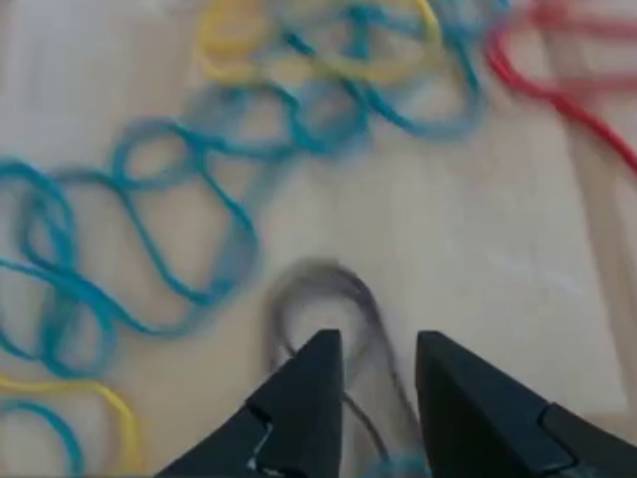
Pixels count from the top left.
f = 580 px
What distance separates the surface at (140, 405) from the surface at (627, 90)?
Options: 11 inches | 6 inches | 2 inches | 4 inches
6 inches
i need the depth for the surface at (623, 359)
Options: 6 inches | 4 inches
6 inches
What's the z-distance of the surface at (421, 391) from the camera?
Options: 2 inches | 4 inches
4 inches
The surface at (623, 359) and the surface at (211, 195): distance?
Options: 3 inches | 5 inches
5 inches
